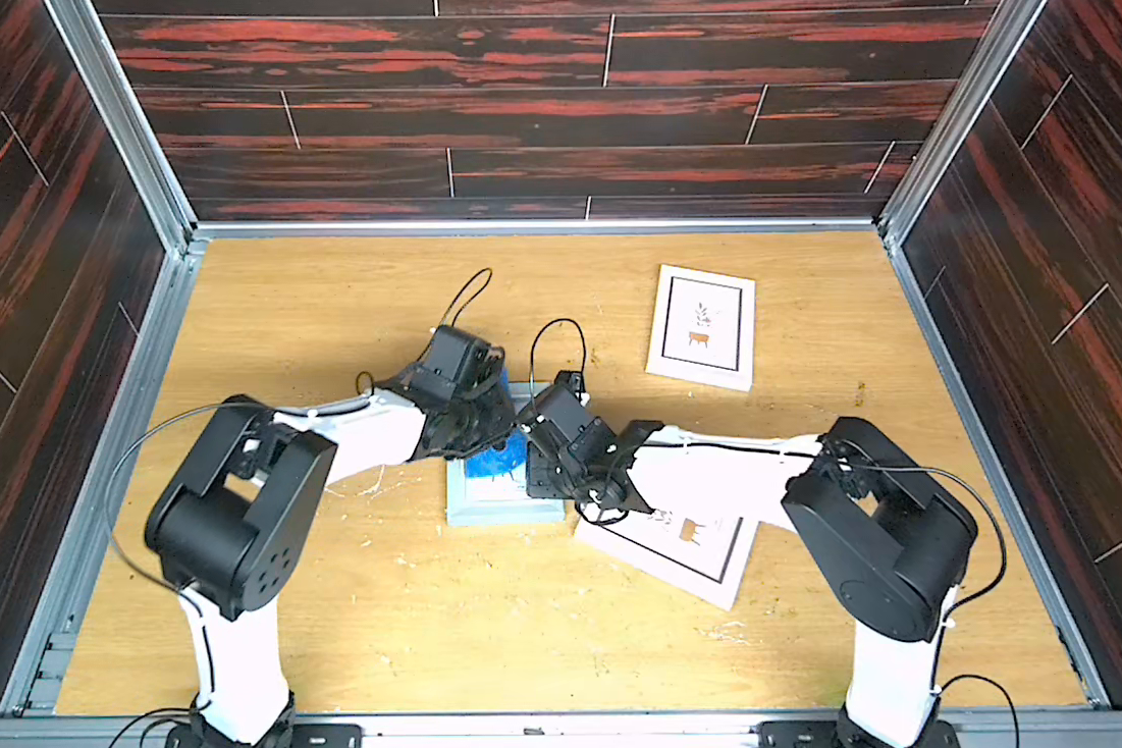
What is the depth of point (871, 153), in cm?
115.7
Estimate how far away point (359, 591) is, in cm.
87.1
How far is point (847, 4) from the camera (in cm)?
95.4
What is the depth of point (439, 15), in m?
0.956
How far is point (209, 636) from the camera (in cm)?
55.3
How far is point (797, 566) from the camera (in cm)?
88.7
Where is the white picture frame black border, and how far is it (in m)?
(704, 328), 1.091 m
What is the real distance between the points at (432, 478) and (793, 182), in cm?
73.8
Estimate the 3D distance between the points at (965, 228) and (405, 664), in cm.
95.6
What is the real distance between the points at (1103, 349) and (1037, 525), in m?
0.262
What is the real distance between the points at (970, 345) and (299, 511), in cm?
98.8
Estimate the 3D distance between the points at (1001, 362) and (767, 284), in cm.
31.8
